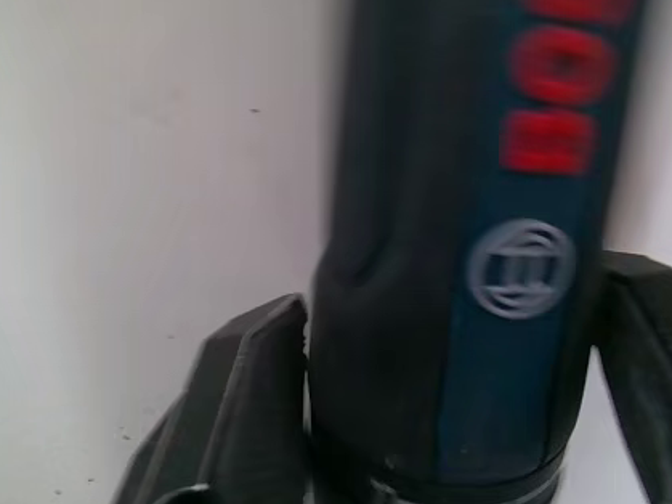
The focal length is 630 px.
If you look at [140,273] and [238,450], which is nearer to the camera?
[238,450]

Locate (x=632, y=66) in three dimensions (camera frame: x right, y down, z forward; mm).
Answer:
(33, -21, 67)

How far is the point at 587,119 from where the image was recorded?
0.066 meters

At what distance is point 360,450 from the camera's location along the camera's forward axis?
0.085 meters

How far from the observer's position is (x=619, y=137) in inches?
2.73

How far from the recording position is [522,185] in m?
0.068

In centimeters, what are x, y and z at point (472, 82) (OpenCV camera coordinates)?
(1.4, -1.8, 6.5)

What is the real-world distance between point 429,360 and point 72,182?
0.197ft

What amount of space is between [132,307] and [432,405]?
0.164ft

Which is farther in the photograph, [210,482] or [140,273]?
[140,273]

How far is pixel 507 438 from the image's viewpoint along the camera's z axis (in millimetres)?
80

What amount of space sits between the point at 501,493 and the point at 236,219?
0.053 m

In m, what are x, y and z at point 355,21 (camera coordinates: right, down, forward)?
(0.002, -0.026, 0.072)

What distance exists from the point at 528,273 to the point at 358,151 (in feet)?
0.080

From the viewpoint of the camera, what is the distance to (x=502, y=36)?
6.3 centimetres

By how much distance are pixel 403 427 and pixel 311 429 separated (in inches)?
0.68

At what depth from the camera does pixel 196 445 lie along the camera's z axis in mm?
68

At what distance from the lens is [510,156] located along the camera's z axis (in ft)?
0.219

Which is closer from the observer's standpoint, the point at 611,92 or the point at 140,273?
the point at 611,92

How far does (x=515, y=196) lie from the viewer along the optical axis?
0.224 ft

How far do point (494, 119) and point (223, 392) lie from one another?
0.043m
